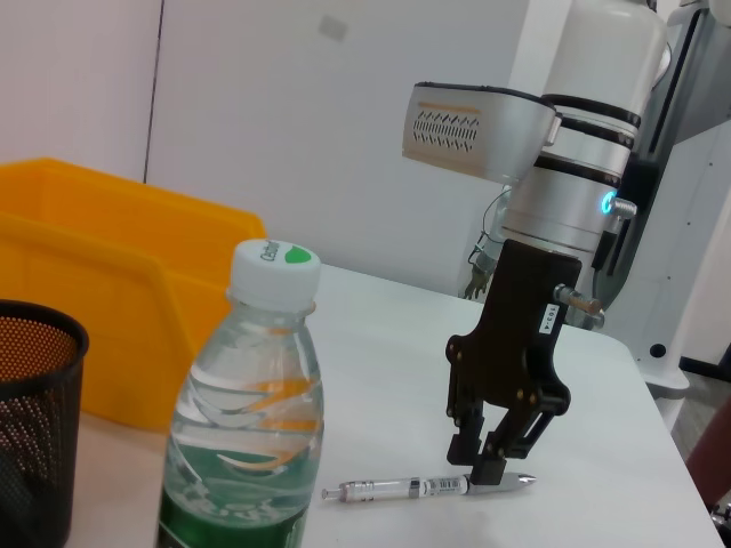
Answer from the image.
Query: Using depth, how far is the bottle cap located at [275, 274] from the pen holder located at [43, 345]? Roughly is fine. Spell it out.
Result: seventeen centimetres
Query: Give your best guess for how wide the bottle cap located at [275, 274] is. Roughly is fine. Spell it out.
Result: three centimetres
